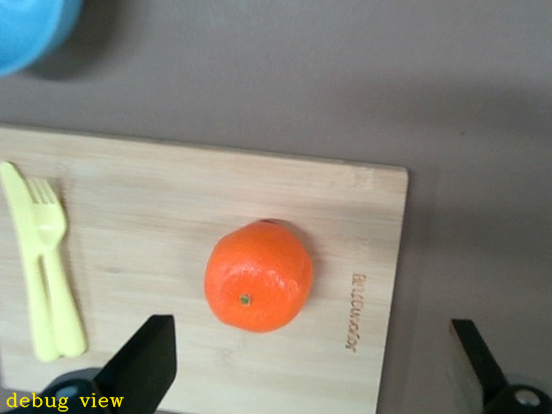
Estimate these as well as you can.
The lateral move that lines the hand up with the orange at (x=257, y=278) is 1.8 in left.
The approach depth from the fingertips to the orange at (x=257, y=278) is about 5.4 in.
